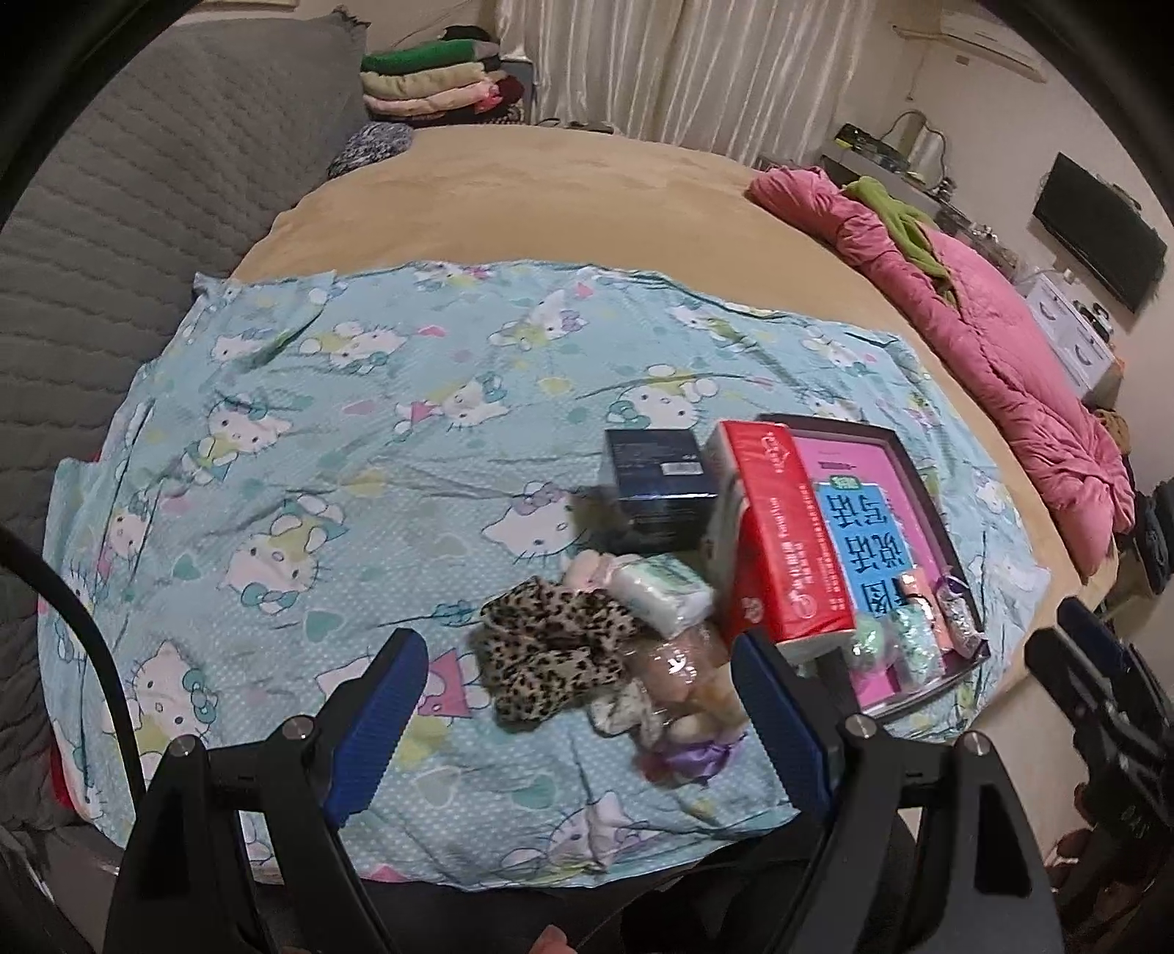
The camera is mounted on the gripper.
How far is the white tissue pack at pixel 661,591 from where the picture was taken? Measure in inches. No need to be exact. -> 11 in
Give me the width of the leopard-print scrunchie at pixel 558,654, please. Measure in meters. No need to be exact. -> 0.10 m
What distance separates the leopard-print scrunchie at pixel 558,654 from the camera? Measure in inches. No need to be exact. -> 10 in
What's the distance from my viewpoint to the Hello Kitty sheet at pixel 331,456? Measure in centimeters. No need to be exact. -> 36 cm
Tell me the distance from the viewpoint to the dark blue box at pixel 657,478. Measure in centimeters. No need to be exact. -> 33 cm
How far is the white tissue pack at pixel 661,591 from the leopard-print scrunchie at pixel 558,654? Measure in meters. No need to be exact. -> 0.07 m
